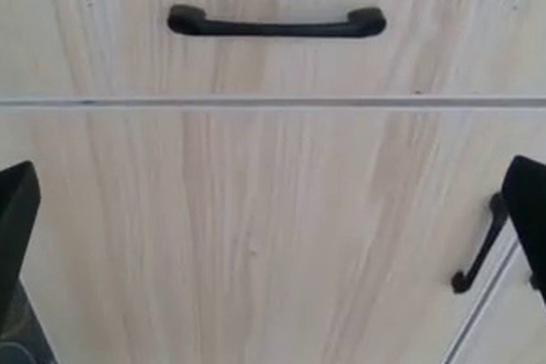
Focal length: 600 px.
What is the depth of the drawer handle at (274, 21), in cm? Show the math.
Physical size ≈ 13.1 cm
Edge pixels: (168, 19), (386, 24)
Size in the image = √((386 − 168)² + (24 − 19)²) = 218 px
Distance = focal length × physical size ÷ size in the image = 600 × 13.1 ÷ 218 = 36.1 cm
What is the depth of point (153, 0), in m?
0.35
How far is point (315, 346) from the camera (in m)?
0.71
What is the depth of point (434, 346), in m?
0.72
